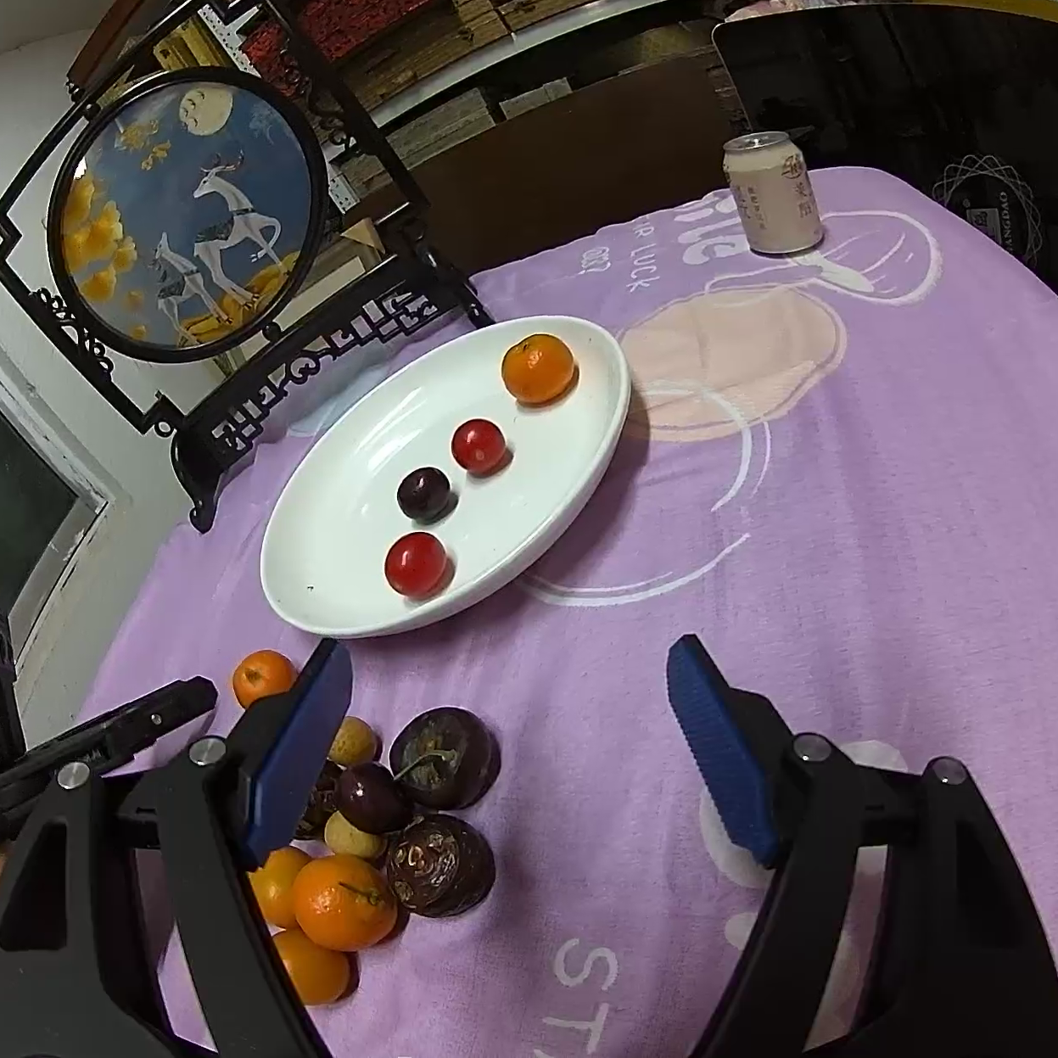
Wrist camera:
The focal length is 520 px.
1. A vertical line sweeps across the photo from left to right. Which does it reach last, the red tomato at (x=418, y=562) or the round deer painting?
The red tomato
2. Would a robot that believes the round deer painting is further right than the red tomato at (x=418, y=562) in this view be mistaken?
Yes
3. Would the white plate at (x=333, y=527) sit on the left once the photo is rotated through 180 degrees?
No
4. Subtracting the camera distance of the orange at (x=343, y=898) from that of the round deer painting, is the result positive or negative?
Positive
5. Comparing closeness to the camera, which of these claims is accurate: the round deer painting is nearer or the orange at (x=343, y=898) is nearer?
The orange is nearer
